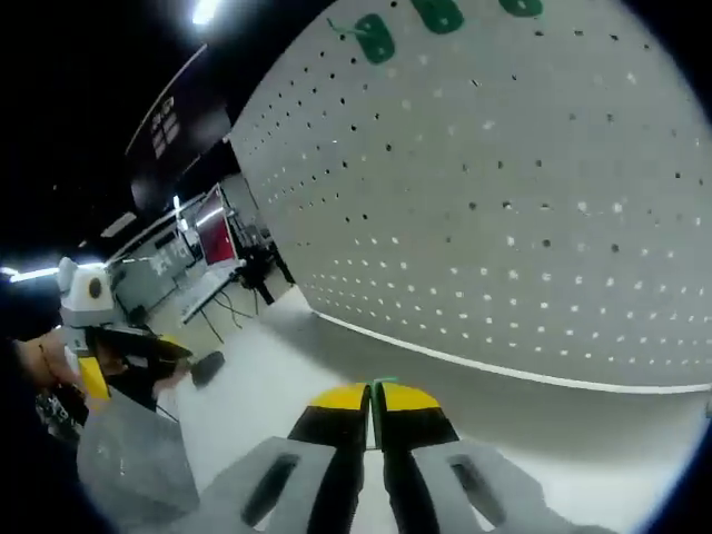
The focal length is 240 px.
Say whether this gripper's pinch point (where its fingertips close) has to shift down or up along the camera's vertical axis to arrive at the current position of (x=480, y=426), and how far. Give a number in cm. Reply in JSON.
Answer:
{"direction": "down", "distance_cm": 9.0}

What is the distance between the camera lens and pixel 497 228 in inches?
5.55

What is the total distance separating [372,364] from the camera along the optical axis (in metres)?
0.30

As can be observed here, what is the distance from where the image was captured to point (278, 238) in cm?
37.3

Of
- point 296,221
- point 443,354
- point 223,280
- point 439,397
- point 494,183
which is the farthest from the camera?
point 223,280

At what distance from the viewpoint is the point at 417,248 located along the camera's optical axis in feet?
0.65

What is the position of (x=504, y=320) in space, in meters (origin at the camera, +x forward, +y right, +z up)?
(0.177, 0.116, -0.041)

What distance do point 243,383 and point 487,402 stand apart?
0.38 meters

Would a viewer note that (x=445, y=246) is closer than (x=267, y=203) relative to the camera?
Yes

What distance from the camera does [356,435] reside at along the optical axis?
0.06 metres

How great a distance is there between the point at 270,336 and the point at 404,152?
17.00 inches

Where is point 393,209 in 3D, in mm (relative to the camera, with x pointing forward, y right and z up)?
(191, 19, 53)

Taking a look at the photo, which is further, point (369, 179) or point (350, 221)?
point (350, 221)

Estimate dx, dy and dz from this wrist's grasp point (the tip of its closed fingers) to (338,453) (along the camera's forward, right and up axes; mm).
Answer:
(-75, -20, 4)

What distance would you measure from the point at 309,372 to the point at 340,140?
11.97 inches

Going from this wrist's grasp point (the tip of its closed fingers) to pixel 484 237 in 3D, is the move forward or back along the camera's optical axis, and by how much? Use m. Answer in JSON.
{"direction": "forward", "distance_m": 0.024}

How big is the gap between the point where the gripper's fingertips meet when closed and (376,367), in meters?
0.18

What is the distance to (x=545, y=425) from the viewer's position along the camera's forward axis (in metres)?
0.14

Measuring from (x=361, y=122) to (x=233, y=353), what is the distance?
0.50 metres

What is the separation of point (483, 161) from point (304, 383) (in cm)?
33.4

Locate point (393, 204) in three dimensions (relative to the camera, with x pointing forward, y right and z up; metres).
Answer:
(0.188, 0.019, 0.057)

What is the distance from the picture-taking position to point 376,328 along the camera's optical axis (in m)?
0.33

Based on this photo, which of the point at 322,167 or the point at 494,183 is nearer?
the point at 494,183

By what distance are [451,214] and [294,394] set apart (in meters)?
0.30

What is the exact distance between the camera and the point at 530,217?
0.12 meters

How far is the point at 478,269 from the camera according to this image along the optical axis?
16.9 centimetres

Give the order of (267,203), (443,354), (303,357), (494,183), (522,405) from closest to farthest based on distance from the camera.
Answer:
(494,183) < (522,405) < (443,354) < (267,203) < (303,357)
